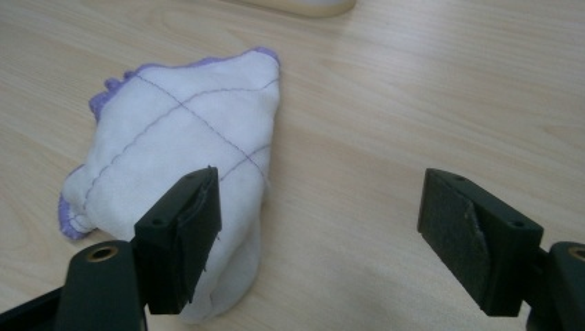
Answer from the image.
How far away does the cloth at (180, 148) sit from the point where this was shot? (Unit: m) Around 0.135m.
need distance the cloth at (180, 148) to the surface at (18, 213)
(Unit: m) Around 0.108m.
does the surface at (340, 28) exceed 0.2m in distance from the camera Yes.
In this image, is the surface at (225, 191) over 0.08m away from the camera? Yes.
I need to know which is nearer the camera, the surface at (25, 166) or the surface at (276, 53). The surface at (25, 166).
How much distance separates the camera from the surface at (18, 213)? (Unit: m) Around 0.163m.
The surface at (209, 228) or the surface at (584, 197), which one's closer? The surface at (209, 228).
